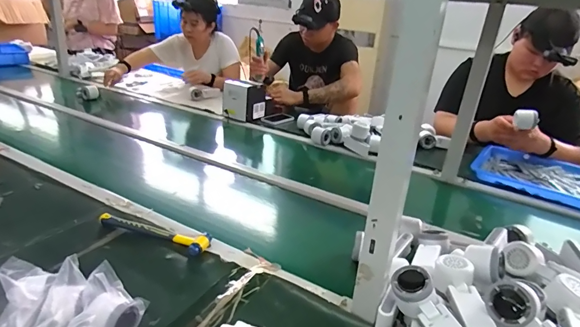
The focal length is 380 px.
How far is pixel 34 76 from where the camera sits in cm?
218.7

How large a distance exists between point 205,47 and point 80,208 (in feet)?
4.79

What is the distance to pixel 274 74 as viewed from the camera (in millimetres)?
1910

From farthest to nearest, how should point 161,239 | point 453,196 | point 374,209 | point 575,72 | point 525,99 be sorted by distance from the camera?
1. point 575,72
2. point 525,99
3. point 453,196
4. point 161,239
5. point 374,209

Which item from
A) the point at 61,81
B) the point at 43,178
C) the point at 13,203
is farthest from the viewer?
the point at 61,81

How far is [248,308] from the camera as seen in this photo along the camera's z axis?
1.963 feet

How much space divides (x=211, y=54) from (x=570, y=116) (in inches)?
64.23

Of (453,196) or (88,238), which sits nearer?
(88,238)

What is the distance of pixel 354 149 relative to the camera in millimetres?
1311

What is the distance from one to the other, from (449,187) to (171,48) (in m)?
1.58

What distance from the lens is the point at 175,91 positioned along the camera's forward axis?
1.93 meters

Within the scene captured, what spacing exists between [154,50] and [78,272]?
5.426 feet

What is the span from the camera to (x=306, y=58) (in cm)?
186.8

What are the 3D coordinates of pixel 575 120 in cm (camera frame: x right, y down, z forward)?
(107.0, -15.9, 141.2)

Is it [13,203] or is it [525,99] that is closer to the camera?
[13,203]

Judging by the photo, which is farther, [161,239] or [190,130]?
[190,130]

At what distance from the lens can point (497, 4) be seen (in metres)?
0.93

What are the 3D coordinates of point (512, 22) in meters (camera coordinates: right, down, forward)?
(0.850, -0.536, 1.440)

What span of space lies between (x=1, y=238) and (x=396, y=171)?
0.73 meters

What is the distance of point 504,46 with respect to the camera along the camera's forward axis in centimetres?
152.4

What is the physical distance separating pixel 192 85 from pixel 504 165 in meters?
1.43

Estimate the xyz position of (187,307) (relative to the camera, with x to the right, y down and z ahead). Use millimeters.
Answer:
(-165, 229, 603)

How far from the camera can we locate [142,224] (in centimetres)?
77.5
